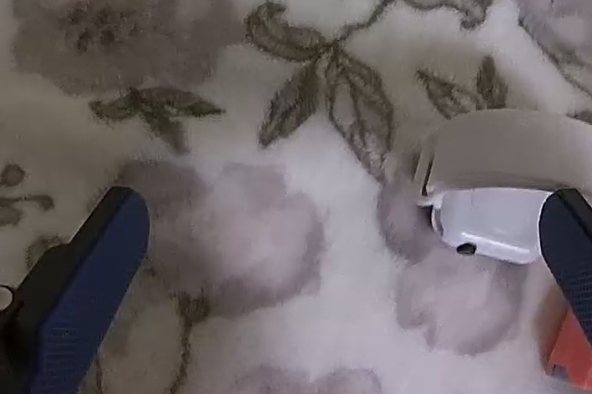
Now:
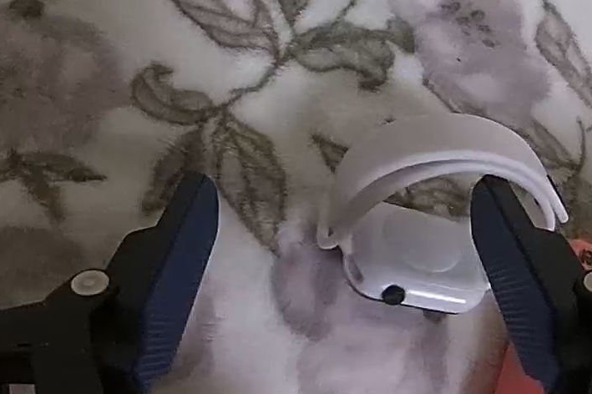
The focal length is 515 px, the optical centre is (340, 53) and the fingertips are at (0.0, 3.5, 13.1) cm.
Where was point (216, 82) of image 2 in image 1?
[328, 18]
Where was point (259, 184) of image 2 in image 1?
[368, 117]
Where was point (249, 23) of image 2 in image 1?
out of view
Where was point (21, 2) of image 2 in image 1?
out of view
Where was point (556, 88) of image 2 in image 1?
out of view
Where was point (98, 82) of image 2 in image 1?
[213, 20]
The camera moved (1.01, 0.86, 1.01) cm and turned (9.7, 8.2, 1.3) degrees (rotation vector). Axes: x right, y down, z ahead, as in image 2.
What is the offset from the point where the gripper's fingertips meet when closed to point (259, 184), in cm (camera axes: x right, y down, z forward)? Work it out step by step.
In image 1: (368, 117)
Lens distortion: too large to triangulate
Depth by eye ≈ 14.0 cm
Right of the camera ≈ -2.3 cm
Down from the camera ≈ 3.7 cm
From the fingertips = (right, down, depth) - fingertips = (-2.3, 3.7, 14.0) - (0.0, 3.5, 13.1) = (-2.3, 0.2, 0.9) cm
Between the fingers? maybe
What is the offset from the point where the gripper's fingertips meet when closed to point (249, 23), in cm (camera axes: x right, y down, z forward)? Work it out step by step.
In image 1: out of view, so can't triangulate
Depth by eye ≈ 16.7 cm
Right of the camera = (x - centre x) · depth / focal length = (249 - 340) · 16.7 / 515 = -3.0 cm
Down from the camera = (y - centre y) · depth / focal length = (23 - 53) · 16.7 / 515 = -1.0 cm
From the fingertips = (right, down, depth) - fingertips = (-3.0, -1.0, 16.7) - (0.0, 3.5, 13.1) = (-3.0, -4.5, 3.6) cm
Between the fingers? no
